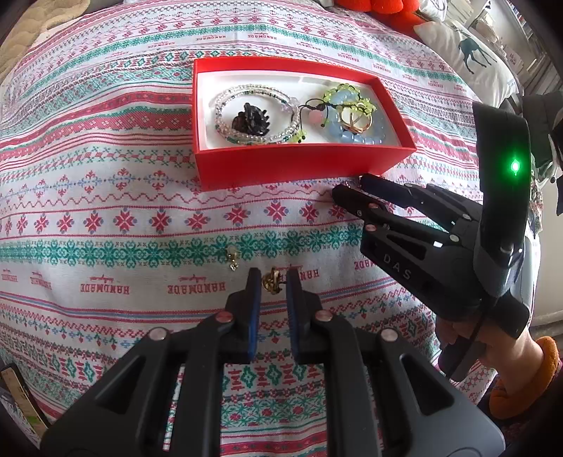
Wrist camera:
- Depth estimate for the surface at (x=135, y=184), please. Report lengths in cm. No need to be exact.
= 14
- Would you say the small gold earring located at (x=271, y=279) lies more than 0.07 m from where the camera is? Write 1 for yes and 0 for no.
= 1
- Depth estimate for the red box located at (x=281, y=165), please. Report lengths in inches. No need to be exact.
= 6
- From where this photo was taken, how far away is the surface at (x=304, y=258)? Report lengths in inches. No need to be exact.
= 6
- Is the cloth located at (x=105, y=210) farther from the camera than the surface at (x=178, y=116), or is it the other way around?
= surface at (x=178, y=116)
